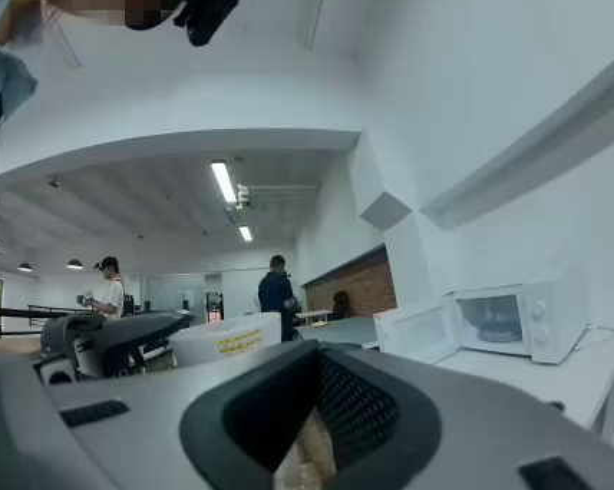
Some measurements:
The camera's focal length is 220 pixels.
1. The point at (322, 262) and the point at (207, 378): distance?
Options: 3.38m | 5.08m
3.38m
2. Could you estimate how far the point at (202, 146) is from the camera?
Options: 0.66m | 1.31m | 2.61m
1.31m
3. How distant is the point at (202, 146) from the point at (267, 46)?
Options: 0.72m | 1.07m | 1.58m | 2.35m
1.07m
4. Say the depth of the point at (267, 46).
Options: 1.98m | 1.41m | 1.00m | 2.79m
1.41m
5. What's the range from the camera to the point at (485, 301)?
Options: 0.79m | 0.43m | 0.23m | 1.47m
0.79m
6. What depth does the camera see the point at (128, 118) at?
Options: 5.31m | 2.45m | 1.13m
1.13m
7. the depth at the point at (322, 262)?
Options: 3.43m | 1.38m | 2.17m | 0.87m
3.43m
